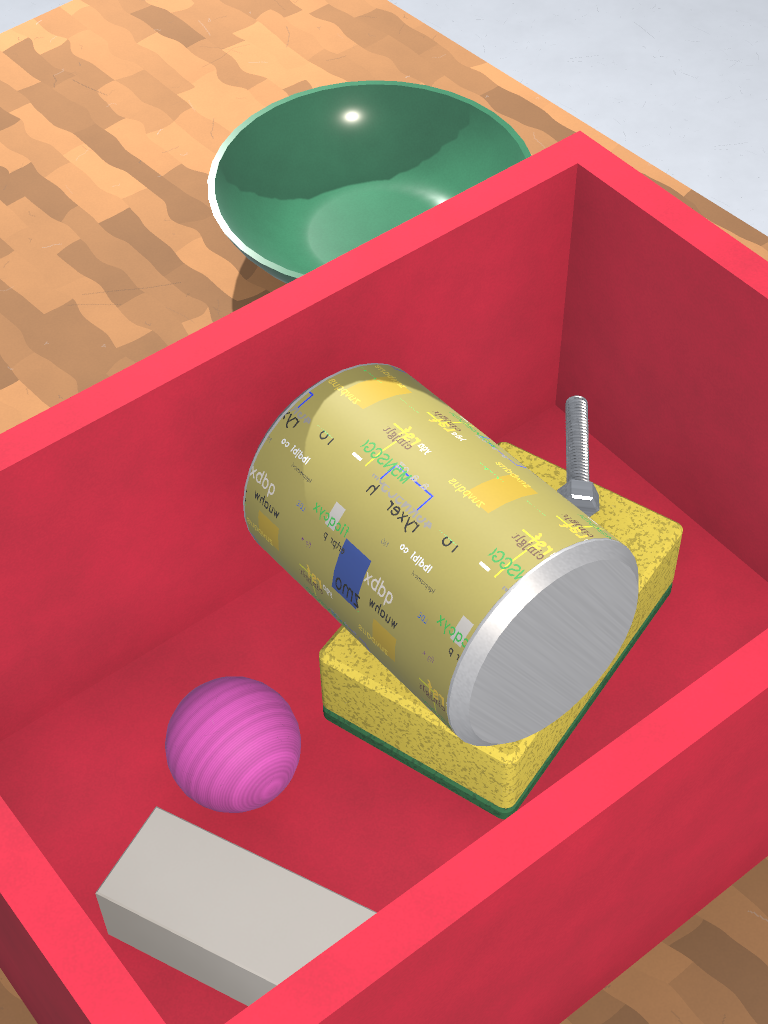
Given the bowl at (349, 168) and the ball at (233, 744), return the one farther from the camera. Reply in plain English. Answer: As for the bowl at (349, 168) and the ball at (233, 744), the farther away is the bowl.
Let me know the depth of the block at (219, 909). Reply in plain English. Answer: The depth of the block at (219, 909) is 18.7 inches.
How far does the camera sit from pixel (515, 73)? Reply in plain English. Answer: Pixel (515, 73) sits 73.3 inches from the camera.
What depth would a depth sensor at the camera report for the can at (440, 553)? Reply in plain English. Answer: The z-distance from the camera to the can at (440, 553) is 18.2 inches.
